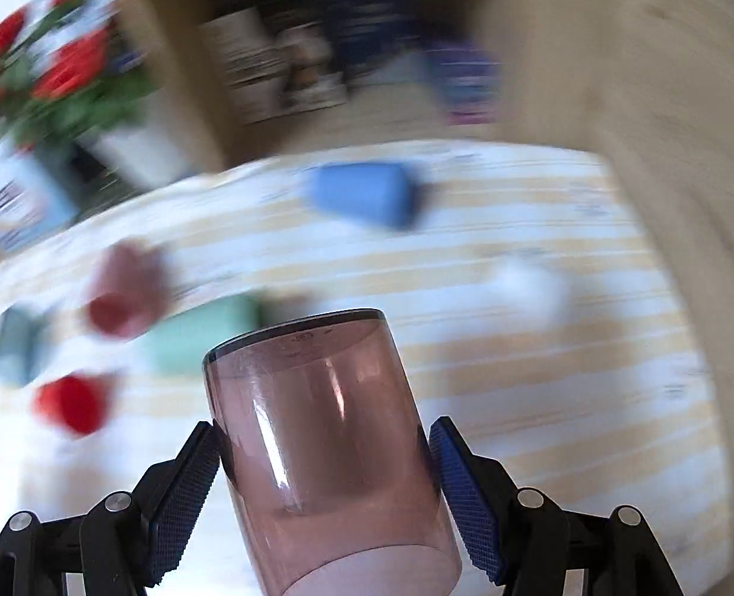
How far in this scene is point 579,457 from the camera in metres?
0.248

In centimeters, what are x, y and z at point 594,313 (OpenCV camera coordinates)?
(23.0, 0.9, 31.8)

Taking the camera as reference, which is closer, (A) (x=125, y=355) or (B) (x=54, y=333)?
(A) (x=125, y=355)

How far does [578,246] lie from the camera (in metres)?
0.363

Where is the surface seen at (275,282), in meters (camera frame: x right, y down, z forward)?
(-0.093, -0.016, 0.365)

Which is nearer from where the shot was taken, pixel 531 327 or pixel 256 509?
pixel 256 509

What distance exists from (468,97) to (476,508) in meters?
0.578

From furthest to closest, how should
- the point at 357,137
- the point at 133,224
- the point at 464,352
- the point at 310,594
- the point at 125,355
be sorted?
1. the point at 357,137
2. the point at 133,224
3. the point at 125,355
4. the point at 464,352
5. the point at 310,594

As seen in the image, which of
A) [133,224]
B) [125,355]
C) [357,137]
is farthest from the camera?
[357,137]

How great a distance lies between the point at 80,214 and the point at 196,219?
1.212ft

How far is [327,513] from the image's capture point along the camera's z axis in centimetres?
7.7

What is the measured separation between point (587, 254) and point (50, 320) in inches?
27.40

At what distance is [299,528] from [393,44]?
73.4 centimetres

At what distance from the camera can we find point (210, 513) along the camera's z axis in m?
0.244

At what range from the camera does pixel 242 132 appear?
55.7cm

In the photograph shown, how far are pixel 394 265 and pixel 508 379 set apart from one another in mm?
154

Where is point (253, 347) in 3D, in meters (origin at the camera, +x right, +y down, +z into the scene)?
(-0.030, 0.013, 0.093)

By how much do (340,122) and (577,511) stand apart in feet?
2.018

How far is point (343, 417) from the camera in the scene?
0.291 ft

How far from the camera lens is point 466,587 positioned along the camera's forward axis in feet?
0.664

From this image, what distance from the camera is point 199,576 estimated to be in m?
0.212

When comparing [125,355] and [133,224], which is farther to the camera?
[133,224]

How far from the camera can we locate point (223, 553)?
0.225 metres
